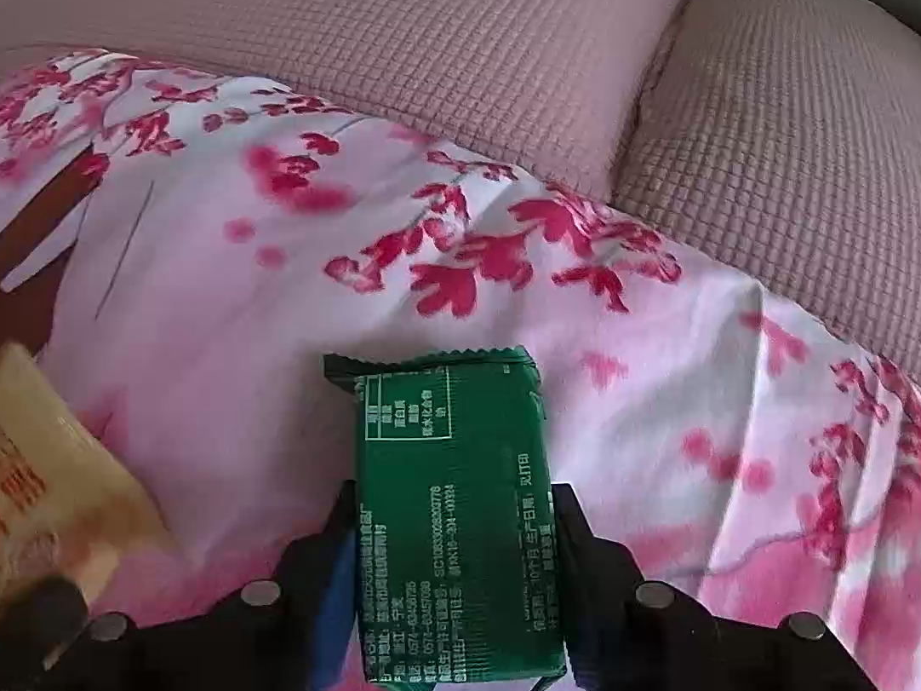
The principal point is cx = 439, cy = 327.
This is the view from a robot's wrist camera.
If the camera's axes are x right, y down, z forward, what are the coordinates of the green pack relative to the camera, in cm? (0.2, 3.3, 10.1)
